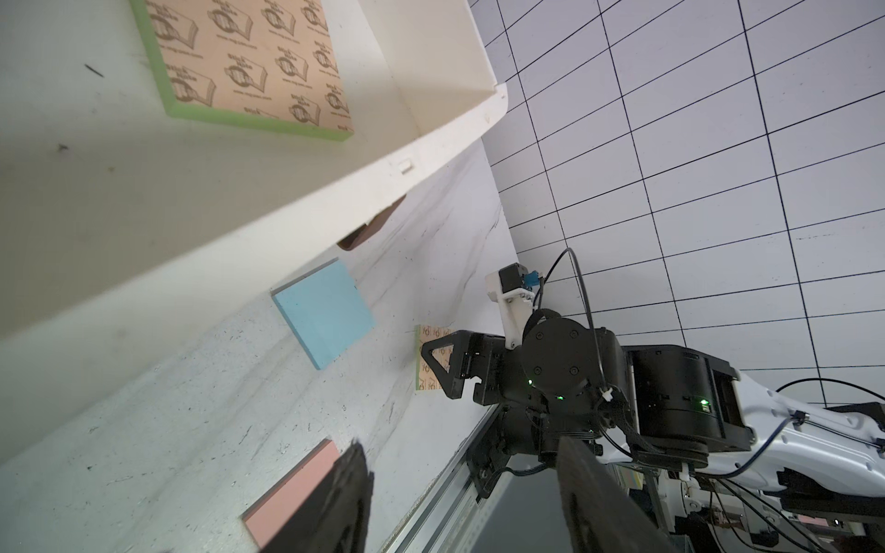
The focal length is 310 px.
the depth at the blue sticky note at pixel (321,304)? About 30.9 centimetres from the camera.
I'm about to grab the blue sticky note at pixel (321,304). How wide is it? 7.7 centimetres, roughly.
